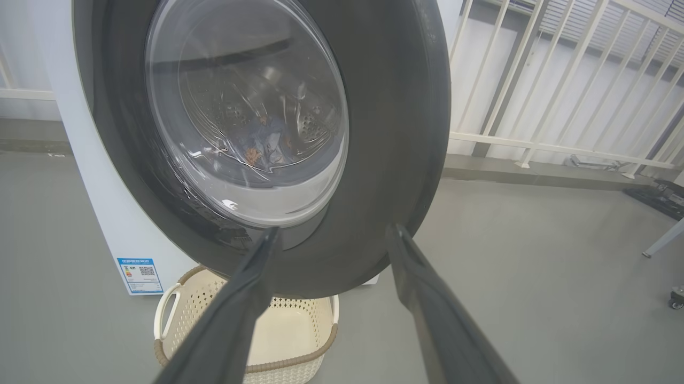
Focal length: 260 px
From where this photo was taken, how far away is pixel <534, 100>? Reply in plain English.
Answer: The estimated depth of pixel <534, 100> from the camera is 148.3 centimeters.
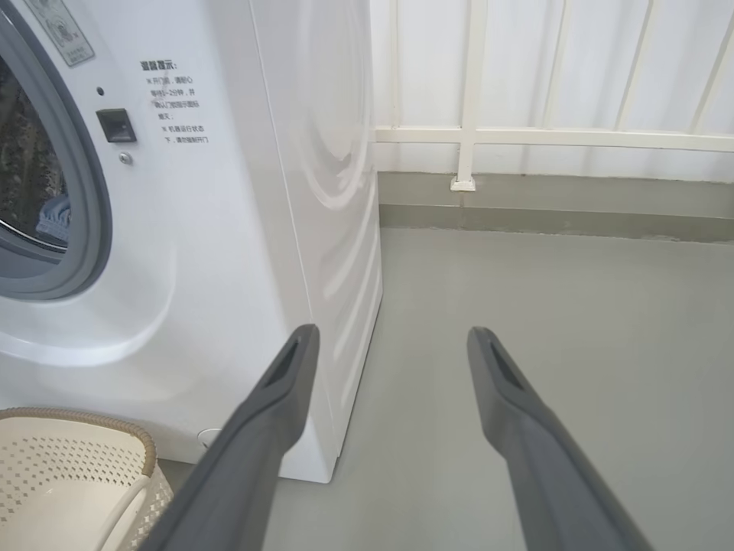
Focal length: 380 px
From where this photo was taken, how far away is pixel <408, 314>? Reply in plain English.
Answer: The estimated depth of pixel <408, 314> from the camera is 76.0 centimeters.
